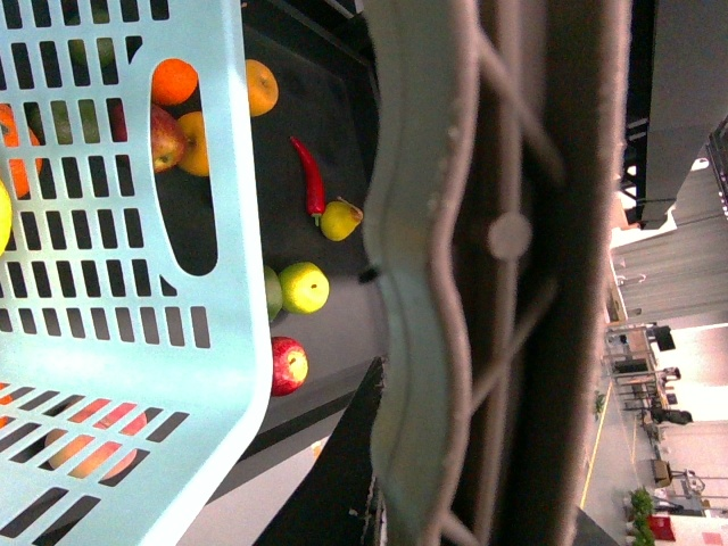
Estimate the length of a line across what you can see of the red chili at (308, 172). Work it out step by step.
Real size ~ 13.3 cm
Edge pixels: (302, 143), (319, 216)
Size in pixels = sqrt((319 - 302)**2 + (216 - 143)**2) = 75 px
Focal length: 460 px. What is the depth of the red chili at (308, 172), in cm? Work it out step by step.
Depth = focal length * real size / size in pixels = 460 * 13.3 / 75 = 81.6 cm
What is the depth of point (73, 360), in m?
0.25
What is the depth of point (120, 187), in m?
0.25
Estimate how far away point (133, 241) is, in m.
0.25
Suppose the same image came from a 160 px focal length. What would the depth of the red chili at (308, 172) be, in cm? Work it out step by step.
Depth = focal length * real size / size in pixels = 160 * 13.3 / 75 = 28.4 cm
